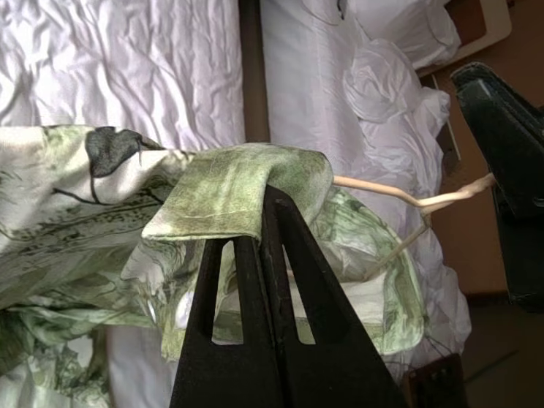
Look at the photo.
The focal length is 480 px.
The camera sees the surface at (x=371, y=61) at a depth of 196 centimeters.
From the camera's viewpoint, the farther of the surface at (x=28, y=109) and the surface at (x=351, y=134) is the surface at (x=351, y=134).
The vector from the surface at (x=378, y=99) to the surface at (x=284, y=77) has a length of 38 centimeters.
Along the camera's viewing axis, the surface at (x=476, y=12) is 280 centimeters out.
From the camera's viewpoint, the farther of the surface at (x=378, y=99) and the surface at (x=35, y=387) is the surface at (x=378, y=99).
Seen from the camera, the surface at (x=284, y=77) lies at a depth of 186 centimeters.
